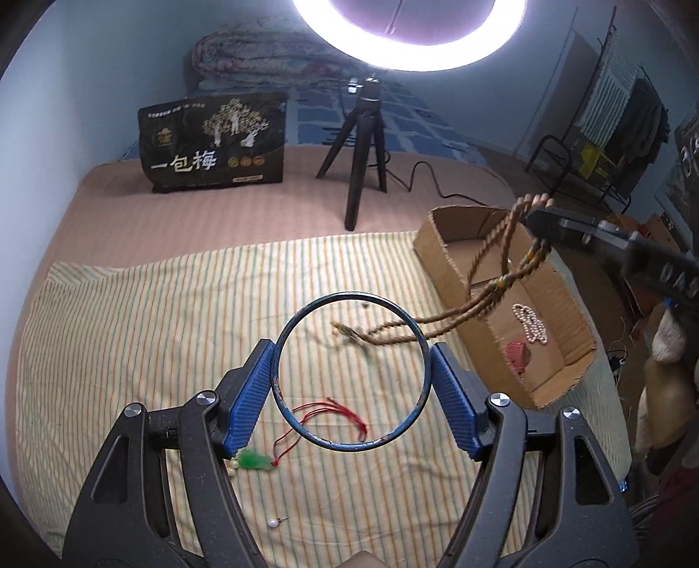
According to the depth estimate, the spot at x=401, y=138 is 63.5 centimeters from the camera.
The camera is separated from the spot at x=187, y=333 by 23.4 centimeters.
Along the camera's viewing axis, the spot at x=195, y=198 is 35.8 centimeters out.
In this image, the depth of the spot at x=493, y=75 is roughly 123.5 centimeters.
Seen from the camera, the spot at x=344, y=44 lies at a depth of 21.5 centimeters.
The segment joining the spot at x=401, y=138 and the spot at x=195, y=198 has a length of 52.6 centimeters.
